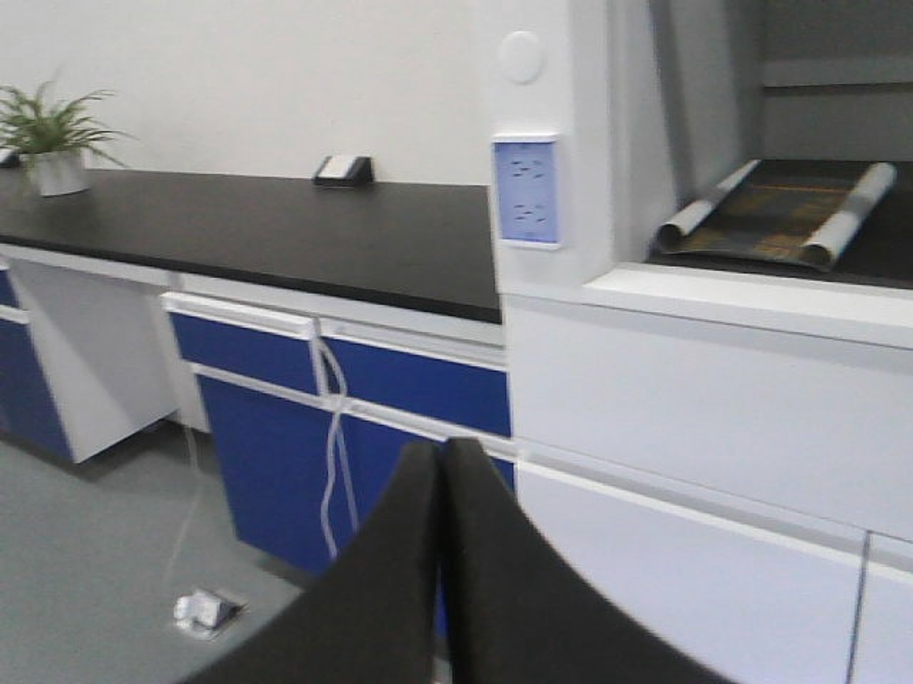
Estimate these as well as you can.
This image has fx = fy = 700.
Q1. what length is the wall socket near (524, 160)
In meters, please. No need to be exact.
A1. 0.1 m

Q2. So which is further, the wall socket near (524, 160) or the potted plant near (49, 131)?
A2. the potted plant

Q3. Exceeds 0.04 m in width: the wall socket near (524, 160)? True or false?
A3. true

